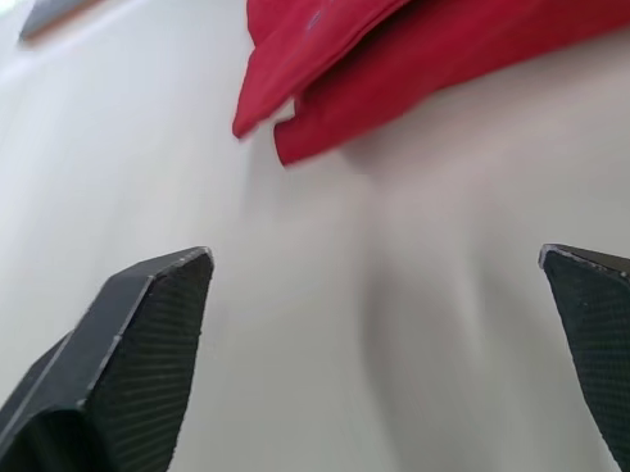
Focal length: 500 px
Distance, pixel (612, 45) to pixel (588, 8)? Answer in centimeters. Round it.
2 cm.
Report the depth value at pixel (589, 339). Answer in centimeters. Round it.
8 cm.
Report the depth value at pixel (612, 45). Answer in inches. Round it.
6 in.
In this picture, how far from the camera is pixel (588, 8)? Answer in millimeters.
134 mm.
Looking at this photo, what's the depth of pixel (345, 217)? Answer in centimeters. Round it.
16 cm.
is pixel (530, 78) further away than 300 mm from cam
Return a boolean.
False
